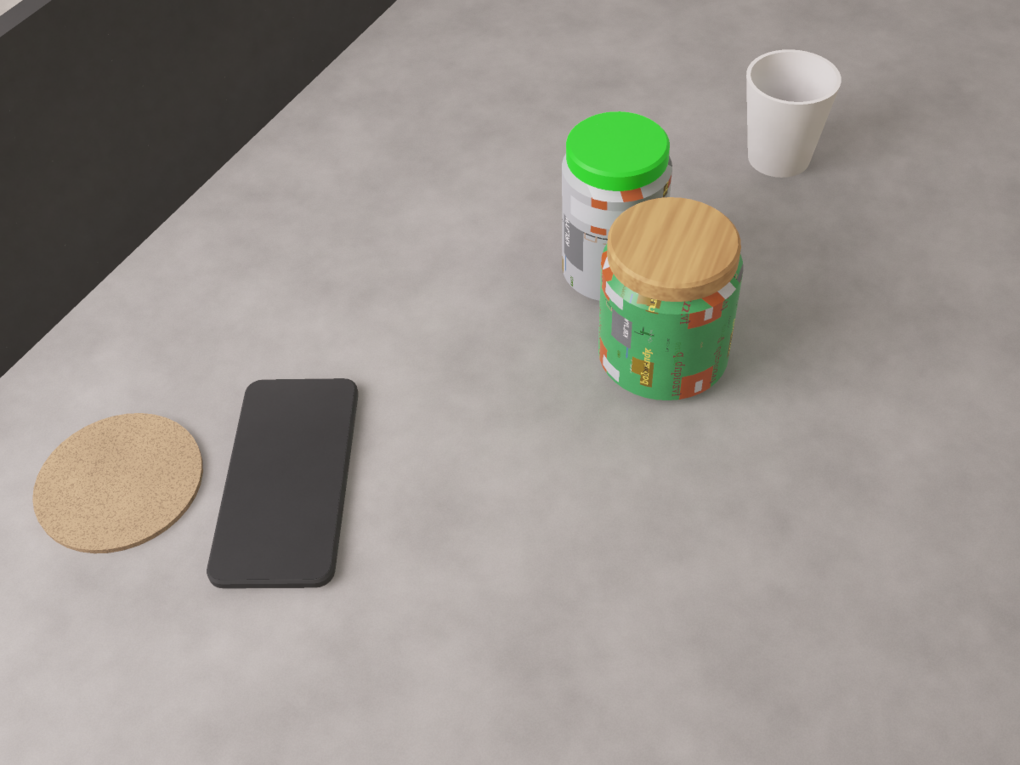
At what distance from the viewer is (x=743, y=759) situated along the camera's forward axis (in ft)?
1.877

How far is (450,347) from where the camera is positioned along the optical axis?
76.3 cm

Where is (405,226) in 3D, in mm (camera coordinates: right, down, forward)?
(-79, -118, 843)

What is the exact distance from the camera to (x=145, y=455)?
2.324 feet

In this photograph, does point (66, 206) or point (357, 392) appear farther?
point (66, 206)

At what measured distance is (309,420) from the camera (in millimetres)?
716

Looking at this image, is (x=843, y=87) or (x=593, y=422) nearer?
(x=593, y=422)

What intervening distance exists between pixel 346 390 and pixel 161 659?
0.670 feet

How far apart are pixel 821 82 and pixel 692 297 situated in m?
0.288

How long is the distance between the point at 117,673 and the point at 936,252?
2.006ft

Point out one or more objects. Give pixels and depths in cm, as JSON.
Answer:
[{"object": "phone", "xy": [286, 485], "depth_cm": 68.4}, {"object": "coaster", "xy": [117, 483], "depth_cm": 69.5}]

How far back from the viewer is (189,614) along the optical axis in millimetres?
639

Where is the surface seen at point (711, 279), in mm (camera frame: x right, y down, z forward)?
(117, -60, 647)

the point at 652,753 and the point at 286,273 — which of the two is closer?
the point at 652,753

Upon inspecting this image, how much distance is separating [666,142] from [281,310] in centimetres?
29.2

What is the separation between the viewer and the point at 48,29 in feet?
2.689

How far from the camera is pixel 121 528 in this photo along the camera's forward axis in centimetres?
67.3

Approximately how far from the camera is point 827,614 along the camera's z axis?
62.2 centimetres
